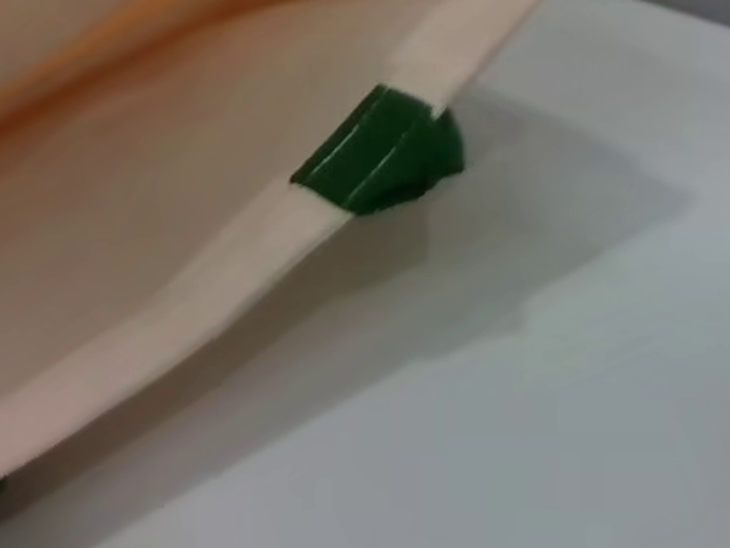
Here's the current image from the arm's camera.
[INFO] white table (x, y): (608, 447)
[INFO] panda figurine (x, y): Not in view
